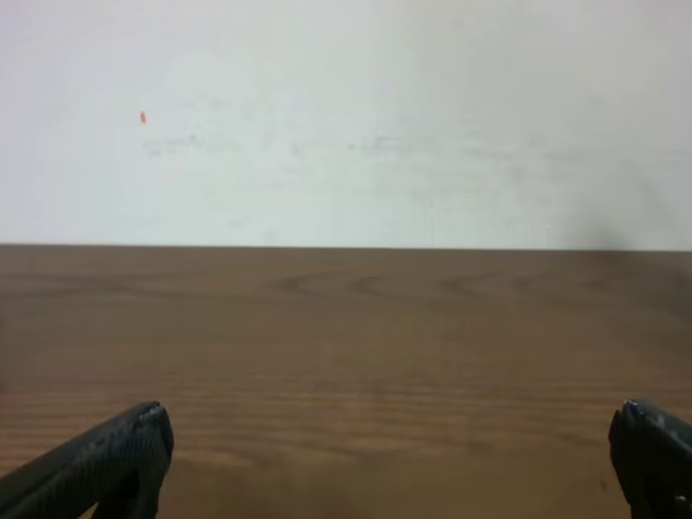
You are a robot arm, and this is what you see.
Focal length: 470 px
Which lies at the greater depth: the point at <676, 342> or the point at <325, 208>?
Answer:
The point at <325, 208>
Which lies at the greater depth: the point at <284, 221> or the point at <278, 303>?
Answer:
The point at <284, 221>
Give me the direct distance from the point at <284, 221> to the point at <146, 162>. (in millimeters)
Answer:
About 180 mm
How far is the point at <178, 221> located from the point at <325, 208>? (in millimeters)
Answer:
About 191 mm
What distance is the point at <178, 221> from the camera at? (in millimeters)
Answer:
About 632 mm
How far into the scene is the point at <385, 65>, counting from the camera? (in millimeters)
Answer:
About 550 mm
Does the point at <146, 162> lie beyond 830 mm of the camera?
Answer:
Nope
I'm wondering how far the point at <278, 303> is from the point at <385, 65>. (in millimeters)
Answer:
About 303 mm
